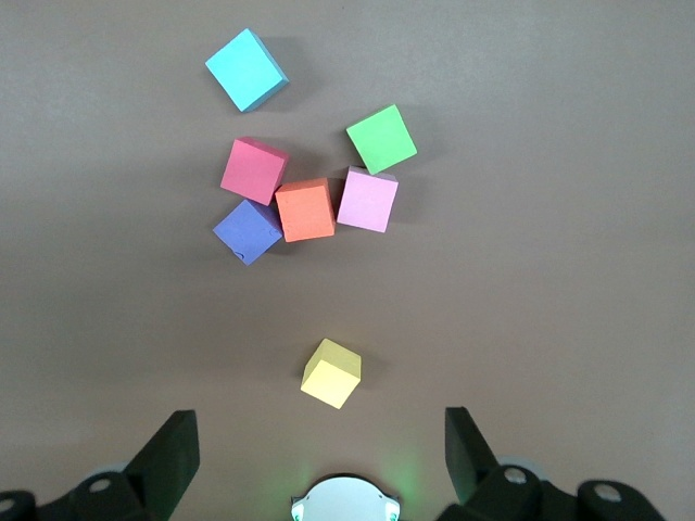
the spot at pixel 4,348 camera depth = 637 mm
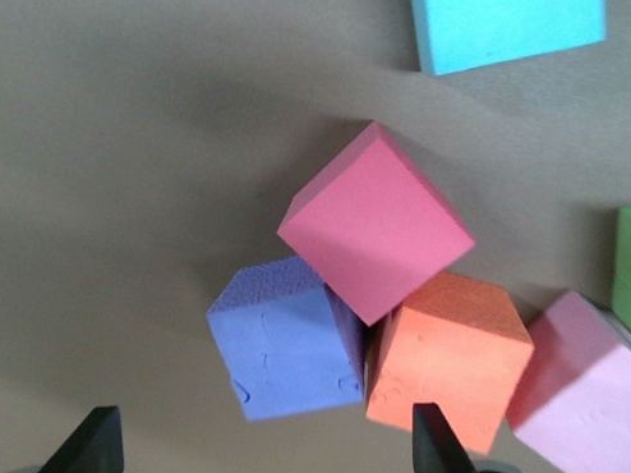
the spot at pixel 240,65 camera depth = 248 mm
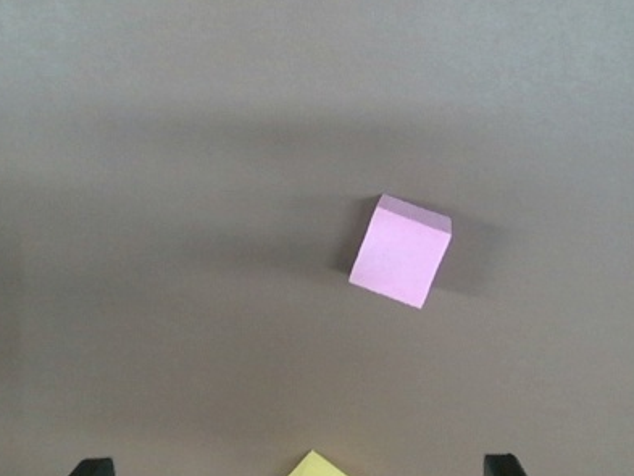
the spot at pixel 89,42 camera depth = 530 mm
